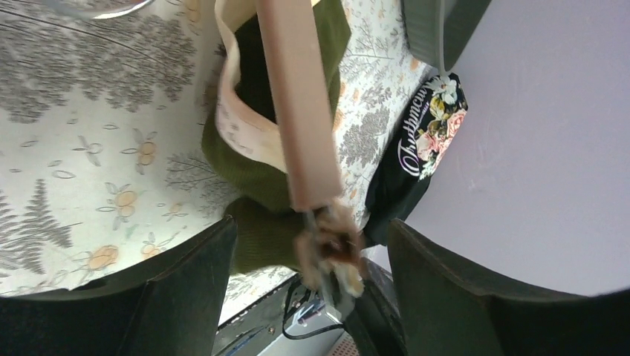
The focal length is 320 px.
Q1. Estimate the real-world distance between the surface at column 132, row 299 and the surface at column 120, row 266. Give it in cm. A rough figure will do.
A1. About 20 centimeters

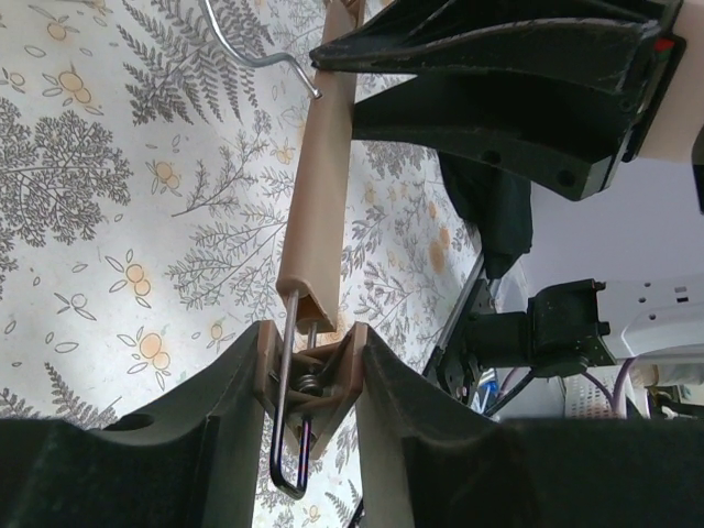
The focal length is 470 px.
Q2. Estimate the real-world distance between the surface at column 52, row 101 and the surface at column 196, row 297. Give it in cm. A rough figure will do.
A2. About 12 centimeters

